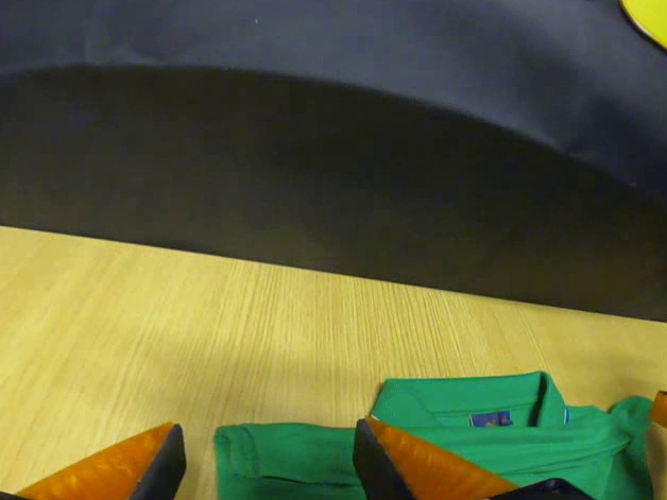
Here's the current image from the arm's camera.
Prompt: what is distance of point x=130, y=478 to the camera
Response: Along the camera's viewing axis, point x=130, y=478 is 7.1 cm out.

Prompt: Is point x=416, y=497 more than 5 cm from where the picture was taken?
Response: Yes.

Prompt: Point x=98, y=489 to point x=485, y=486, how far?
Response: The 3D distance between point x=98, y=489 and point x=485, y=486 comes to 12.5 cm.

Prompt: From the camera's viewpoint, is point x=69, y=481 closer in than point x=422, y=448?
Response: Yes.

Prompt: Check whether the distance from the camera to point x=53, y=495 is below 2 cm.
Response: No.

